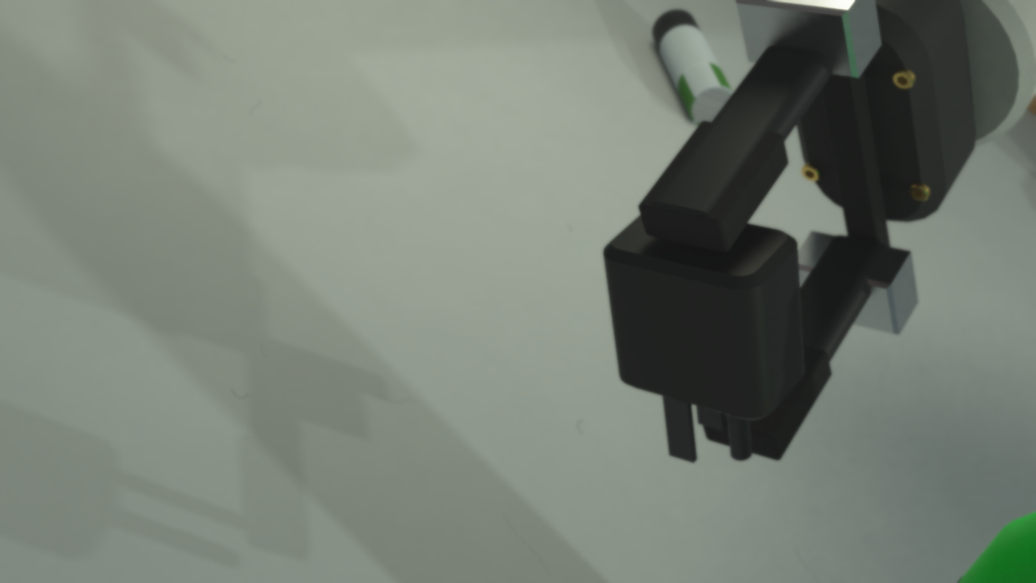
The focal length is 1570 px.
Using depth, how far is the charger near (707, 328) from the battery near (691, 64) (m)? Roughly is fine.
0.39
Measured from the camera, is point (246, 421) farther than the battery near (691, 64)? (Y/N)
N
what depth is the charger near (707, 328) at
[m] Roughly is fine.
0.31
Depth of point (960, 158) from the viewer (m)? Roughly is fine.
0.38
